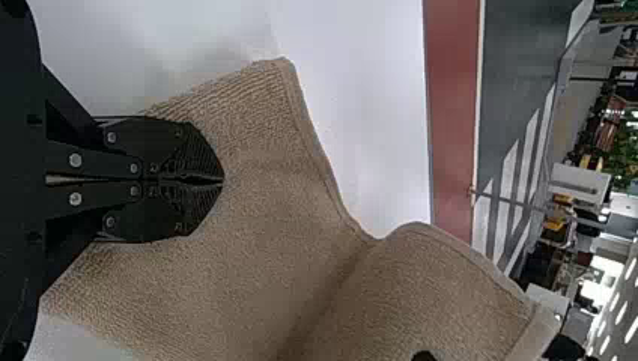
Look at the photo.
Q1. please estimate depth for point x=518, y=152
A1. 11.6 feet

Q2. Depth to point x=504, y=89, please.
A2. 9.3 feet

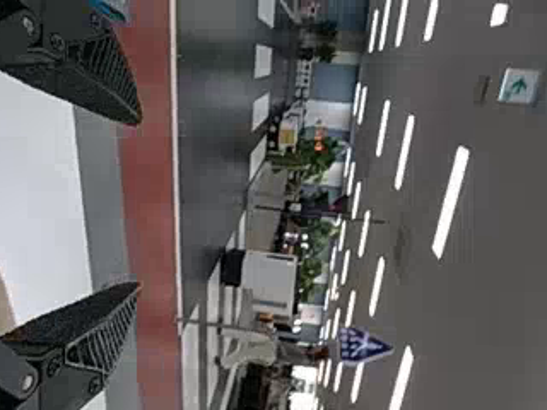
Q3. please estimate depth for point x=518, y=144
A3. 9.3 feet

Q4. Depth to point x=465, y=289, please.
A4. 11.4 feet

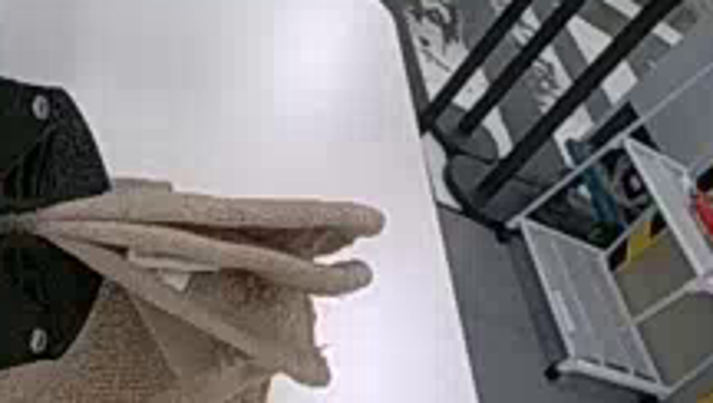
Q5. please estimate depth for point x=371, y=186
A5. 1.8 feet

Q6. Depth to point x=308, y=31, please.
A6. 2.1 feet

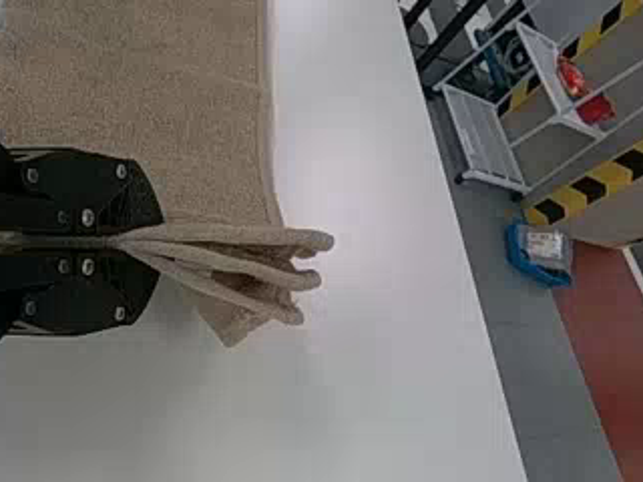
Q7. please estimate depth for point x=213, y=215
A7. 0.9 feet

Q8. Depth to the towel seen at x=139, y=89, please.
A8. 1.0 feet

